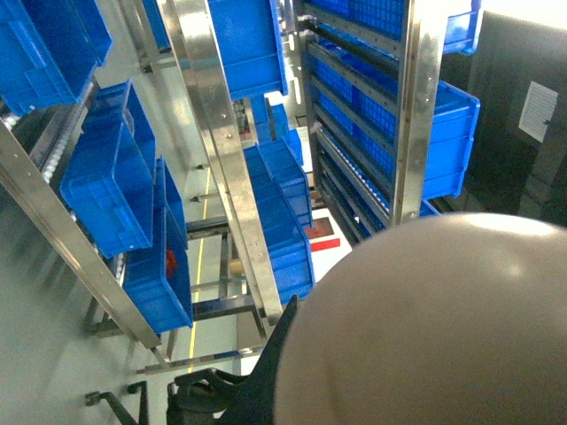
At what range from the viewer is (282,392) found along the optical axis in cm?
7.8

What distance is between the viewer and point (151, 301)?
1348 millimetres

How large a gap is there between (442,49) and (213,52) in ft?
1.804

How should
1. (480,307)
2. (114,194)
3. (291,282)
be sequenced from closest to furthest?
(480,307)
(114,194)
(291,282)

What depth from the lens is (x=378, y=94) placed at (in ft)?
3.975

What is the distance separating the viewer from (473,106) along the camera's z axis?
1.023m

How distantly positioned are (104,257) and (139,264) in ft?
0.518

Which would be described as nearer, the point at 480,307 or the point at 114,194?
the point at 480,307

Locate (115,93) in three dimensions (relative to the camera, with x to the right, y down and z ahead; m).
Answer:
(-0.777, -0.562, 1.562)

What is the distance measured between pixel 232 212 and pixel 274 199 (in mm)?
425

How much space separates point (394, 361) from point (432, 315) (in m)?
0.011

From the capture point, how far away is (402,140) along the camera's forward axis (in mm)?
1025

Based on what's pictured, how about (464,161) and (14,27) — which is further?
(464,161)

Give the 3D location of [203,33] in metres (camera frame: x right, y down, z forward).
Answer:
(-0.197, -0.417, 0.787)

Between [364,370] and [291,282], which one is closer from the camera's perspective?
[364,370]

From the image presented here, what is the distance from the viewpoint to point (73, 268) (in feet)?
3.704

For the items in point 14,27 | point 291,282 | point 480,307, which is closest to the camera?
point 480,307

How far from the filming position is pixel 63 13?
3.879ft

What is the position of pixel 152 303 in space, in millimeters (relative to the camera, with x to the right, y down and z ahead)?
(-531, 317, 1356)

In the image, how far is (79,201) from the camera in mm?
1077

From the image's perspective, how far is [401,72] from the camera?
2.948 ft

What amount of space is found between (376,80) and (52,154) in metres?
1.112
